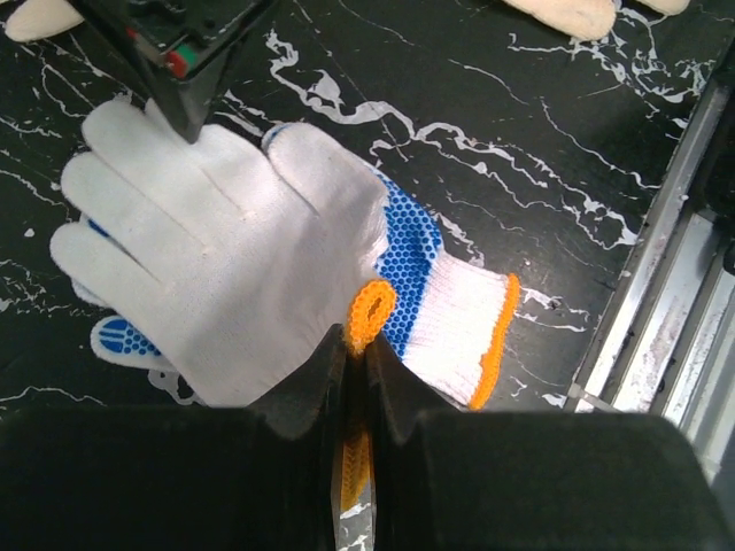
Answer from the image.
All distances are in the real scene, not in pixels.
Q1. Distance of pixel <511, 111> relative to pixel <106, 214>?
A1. 22.8 centimetres.

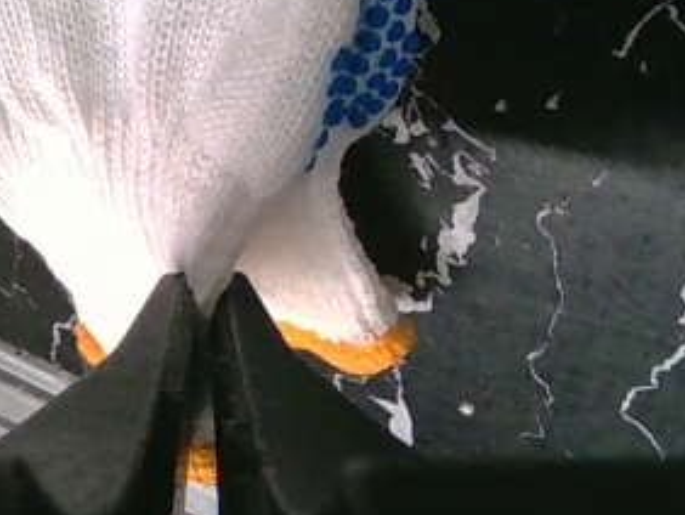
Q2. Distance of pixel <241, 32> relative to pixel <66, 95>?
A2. 3.7 centimetres.

